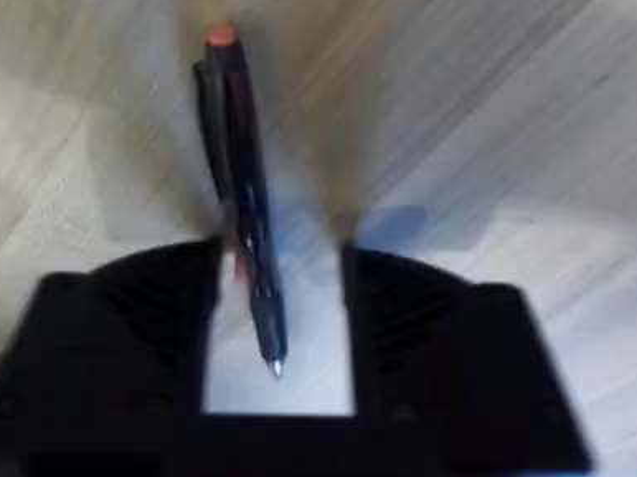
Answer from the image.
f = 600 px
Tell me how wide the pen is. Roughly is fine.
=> I'd estimate 15 millimeters.
